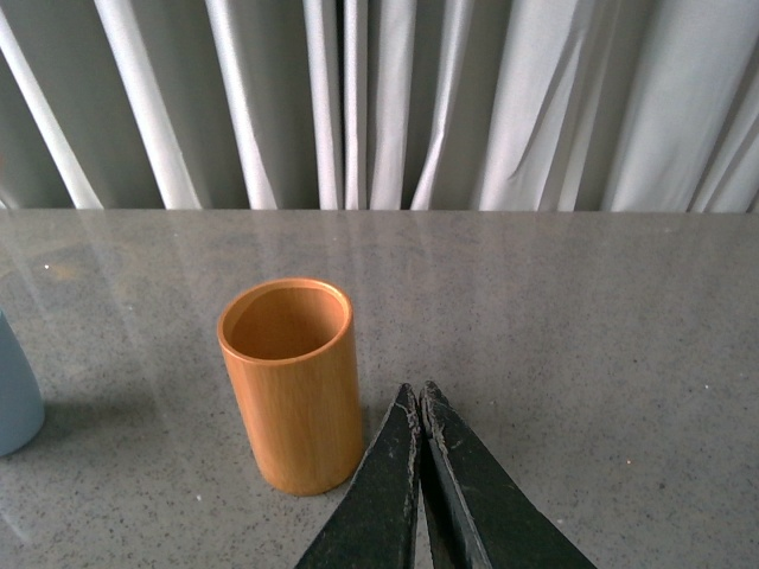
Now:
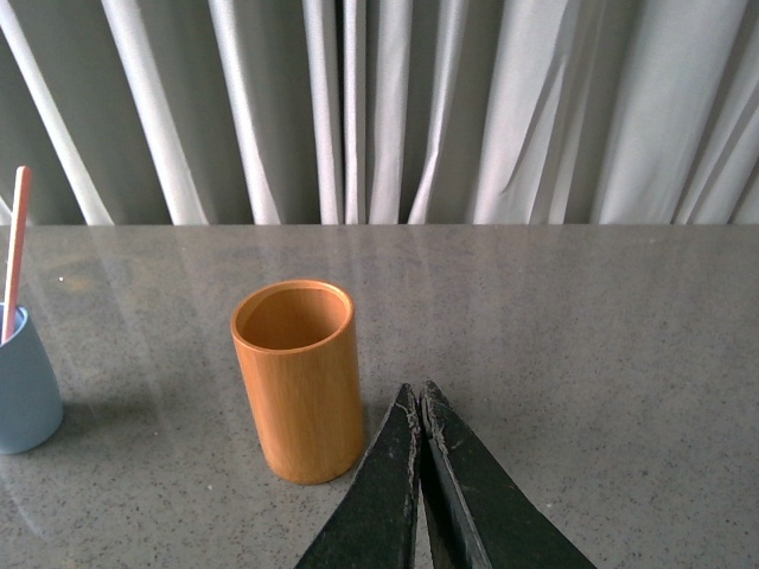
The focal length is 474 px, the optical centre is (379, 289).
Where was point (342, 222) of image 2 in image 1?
[341, 207]
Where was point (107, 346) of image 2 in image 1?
[93, 341]
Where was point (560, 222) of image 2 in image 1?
[570, 208]
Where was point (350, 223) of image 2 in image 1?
[350, 208]
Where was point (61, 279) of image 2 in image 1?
[46, 266]
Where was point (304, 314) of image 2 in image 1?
[298, 315]
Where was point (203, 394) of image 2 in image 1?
[193, 394]
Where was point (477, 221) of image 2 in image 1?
[483, 207]
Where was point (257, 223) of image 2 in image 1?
[253, 207]
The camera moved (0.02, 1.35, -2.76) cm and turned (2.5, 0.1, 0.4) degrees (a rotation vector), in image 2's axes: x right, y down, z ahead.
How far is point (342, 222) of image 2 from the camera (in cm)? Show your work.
Match in image 1: (341, 207)
Lens distortion: small
Without the rotation = (341, 207) rotated by (-2.5, -0.1, -0.4) degrees = (340, 228)
Disparity in y = 228 − 222 = 6 px, too small to triangulate
Depth ≈ 70.8 cm
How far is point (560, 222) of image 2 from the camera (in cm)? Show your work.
Match in image 1: (570, 208)
Lens distortion: small
Without the rotation = (570, 208) rotated by (-2.5, -0.1, -0.4) degrees = (567, 228)
Disparity in x = 567 − 560 = 7 px, too small to triangulate
Depth ≈ 69.1 cm
